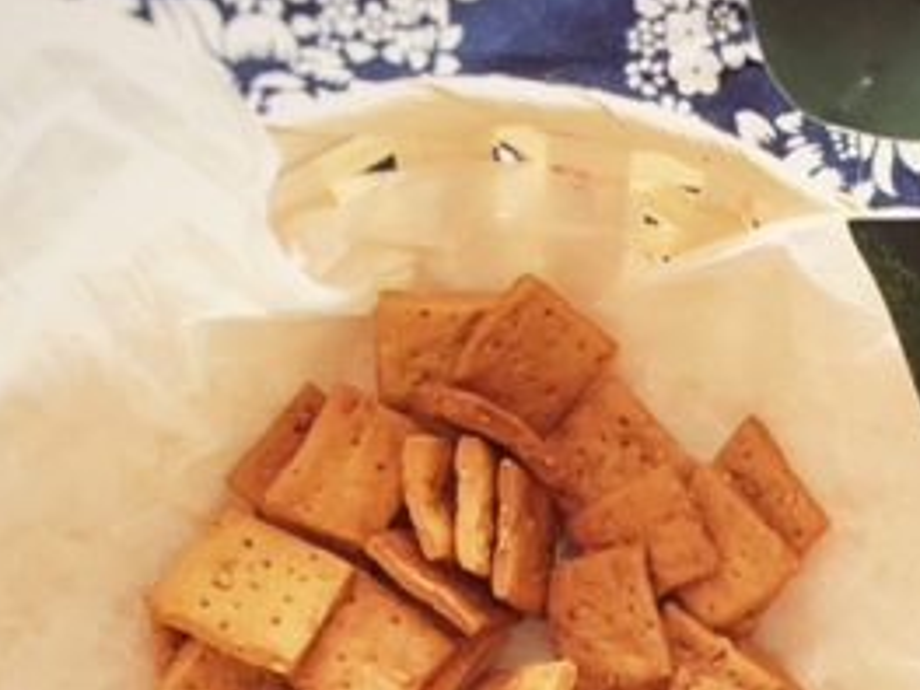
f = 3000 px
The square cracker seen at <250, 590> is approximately 1 in in width.
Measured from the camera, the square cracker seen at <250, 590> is 20 in away.
